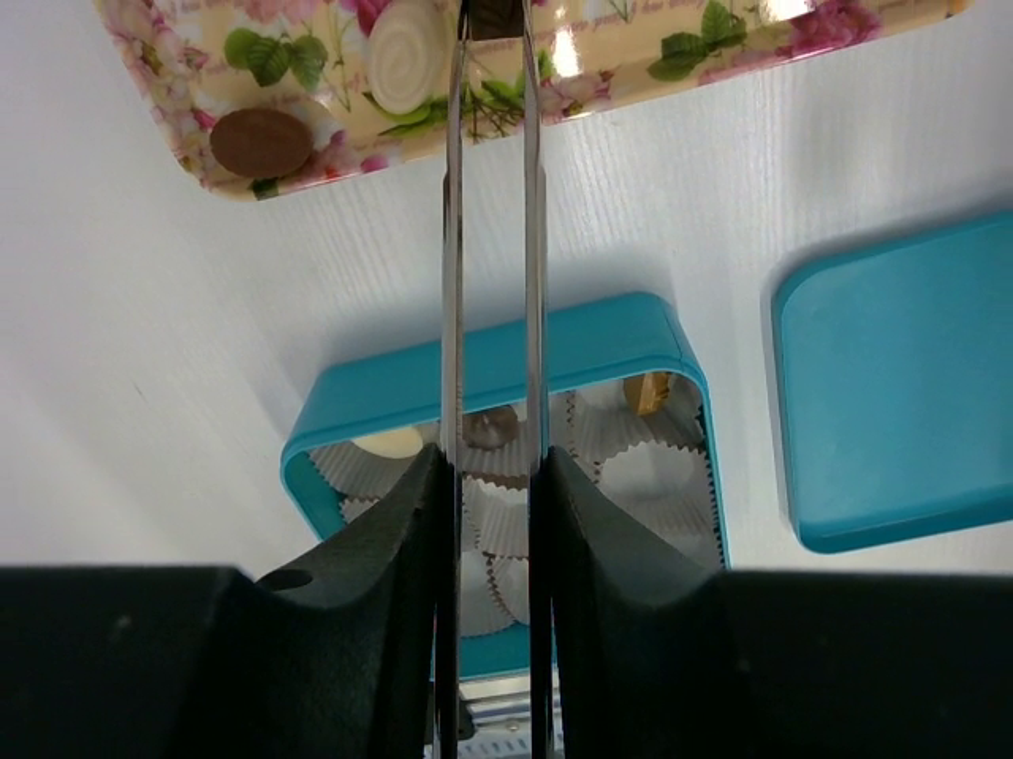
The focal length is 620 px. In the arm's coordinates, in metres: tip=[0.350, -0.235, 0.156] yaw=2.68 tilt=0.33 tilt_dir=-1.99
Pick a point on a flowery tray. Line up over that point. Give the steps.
Flowery tray: pixel (206, 59)
Where the gripper would land: (501, 253)
Offset right in the image ≈ -0.107 m
Offset up in the image ≈ 0.076 m
Image right, in the arm's axes = (cos(yaw), sin(yaw)) = (cos(2.68), sin(2.68)) = (-0.895, 0.445)
Image up, in the arm's axes = (-sin(yaw), cos(yaw)) = (-0.445, -0.895)
Move = offset right * image right + offset up * image up = -0.107 * (-0.895, 0.445) + 0.076 * (-0.445, -0.895) = (0.062, -0.116) m
Target = tip + move = (0.350, -0.235) + (0.062, -0.116) = (0.412, -0.351) m
Length of the move = sqrt(0.062^2 + (-0.116)^2) = 0.132 m
Lined up to begin with (within 0.02 m)? 0.132 >= 0.02, so no
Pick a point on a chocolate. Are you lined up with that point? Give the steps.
Chocolate: pixel (261, 143)
Where the gripper would land: (501, 253)
Offset right in the image ≈ -0.086 m
Offset up in the image ≈ 0.050 m
Image right, in the arm's axes = (cos(yaw), sin(yaw)) = (cos(2.68), sin(2.68)) = (-0.895, 0.445)
Image up, in the arm's axes = (-sin(yaw), cos(yaw)) = (-0.445, -0.895)
Move = offset right * image right + offset up * image up = -0.086 * (-0.895, 0.445) + 0.050 * (-0.445, -0.895) = (0.055, -0.083) m
Target = tip + move = (0.350, -0.235) + (0.055, -0.083) = (0.405, -0.318) m
Length of the move = sqrt(0.055^2 + (-0.083)^2) = 0.100 m
Lined up (within 0.02 m)? 0.100 >= 0.02, so no
